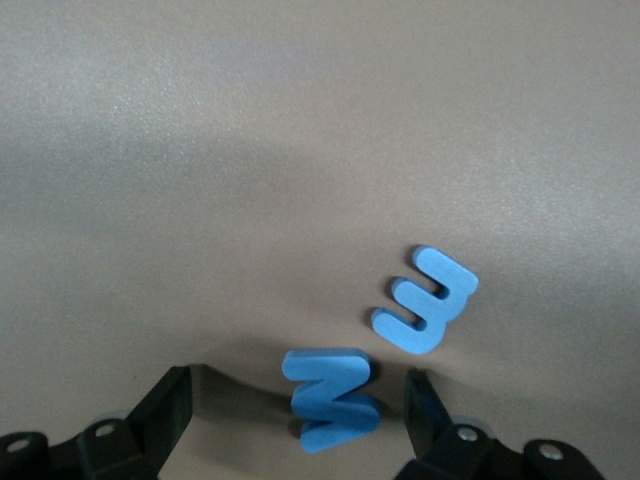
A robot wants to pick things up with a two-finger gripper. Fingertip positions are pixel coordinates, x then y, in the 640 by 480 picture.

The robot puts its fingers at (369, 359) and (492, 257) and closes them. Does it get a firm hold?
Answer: Yes

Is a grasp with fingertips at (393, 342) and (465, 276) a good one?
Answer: No

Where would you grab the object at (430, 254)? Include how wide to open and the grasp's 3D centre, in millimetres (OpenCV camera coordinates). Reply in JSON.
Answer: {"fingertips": [[368, 266], [474, 334]], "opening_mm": 47, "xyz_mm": [36, 20, 141]}

